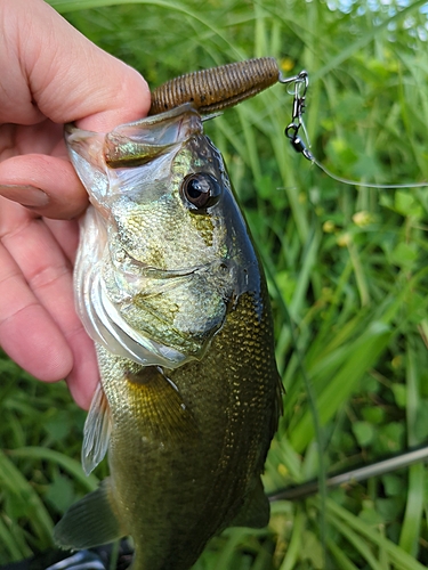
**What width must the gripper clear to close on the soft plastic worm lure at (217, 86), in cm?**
1.3cm.

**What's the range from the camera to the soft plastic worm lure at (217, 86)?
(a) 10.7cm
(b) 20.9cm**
b

